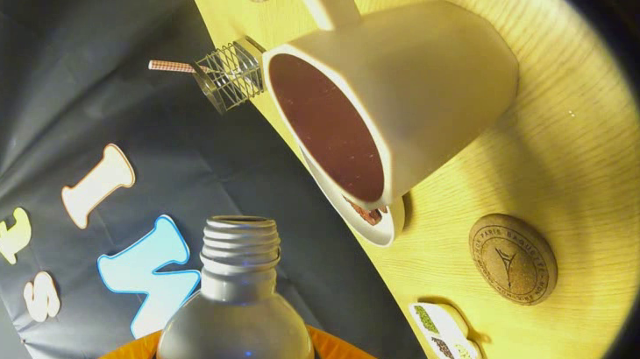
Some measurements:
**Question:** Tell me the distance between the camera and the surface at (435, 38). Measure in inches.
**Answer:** approx. 3.8 inches

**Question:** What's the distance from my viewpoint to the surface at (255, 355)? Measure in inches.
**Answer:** approx. 3.1 inches

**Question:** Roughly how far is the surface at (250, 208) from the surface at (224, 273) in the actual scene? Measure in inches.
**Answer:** approx. 22.8 inches

